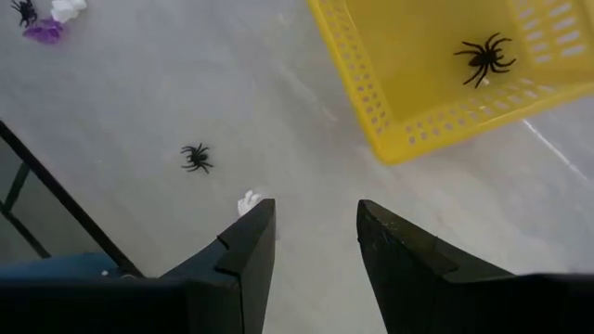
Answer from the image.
How far apart are the yellow basket at (372, 110) and the point at (386, 318) in real space, point to point? Report lengths in inches. 5.1 inches
Determine whether the point at (301, 254) is positioned farther from the camera than the yellow basket at (372, 110). True or false? true
What is the depth value of the point at (243, 147)? Report lengths in inches. 10.4 inches
